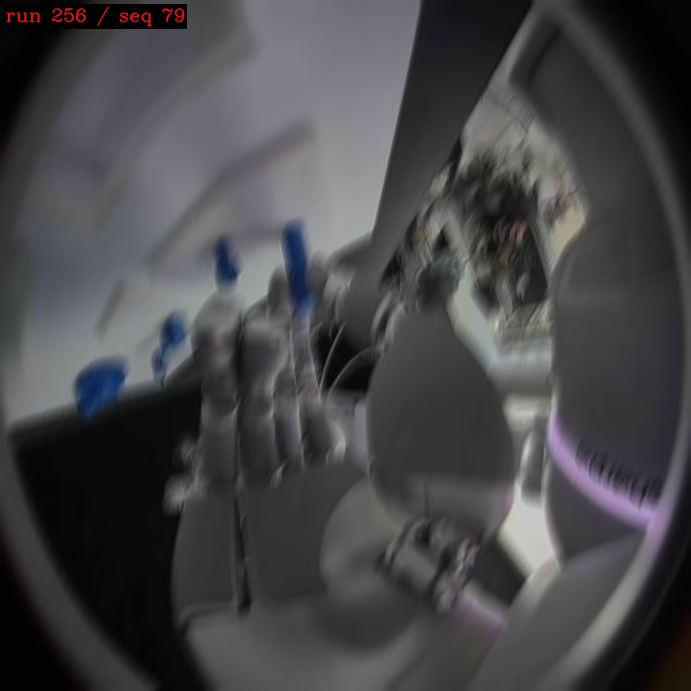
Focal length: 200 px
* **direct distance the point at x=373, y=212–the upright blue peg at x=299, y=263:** 10.4 centimeters
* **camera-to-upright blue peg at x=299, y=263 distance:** 12.1 centimeters
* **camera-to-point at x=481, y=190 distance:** 161.2 centimeters
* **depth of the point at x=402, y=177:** 14.4 centimeters
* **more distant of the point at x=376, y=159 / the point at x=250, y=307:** The point at x=250, y=307
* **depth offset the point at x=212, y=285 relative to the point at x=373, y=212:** -4.8 centimeters
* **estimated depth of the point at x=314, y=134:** 7.2 centimeters
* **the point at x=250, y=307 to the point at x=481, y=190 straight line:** 259.2 centimeters
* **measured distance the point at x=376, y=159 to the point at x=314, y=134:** 5.5 centimeters
